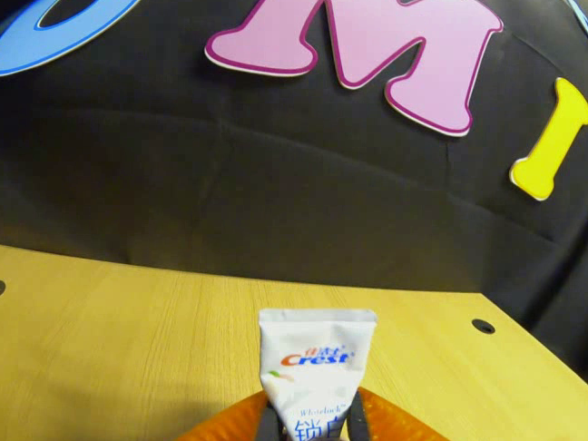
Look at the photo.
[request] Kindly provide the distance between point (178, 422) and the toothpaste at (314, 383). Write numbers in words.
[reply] one hundred seventy-seven millimetres
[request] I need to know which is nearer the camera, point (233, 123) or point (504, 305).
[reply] point (233, 123)
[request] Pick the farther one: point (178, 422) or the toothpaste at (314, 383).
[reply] point (178, 422)
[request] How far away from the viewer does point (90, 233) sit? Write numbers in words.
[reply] three hundred forty millimetres
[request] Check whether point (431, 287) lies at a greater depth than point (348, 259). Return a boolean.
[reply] true
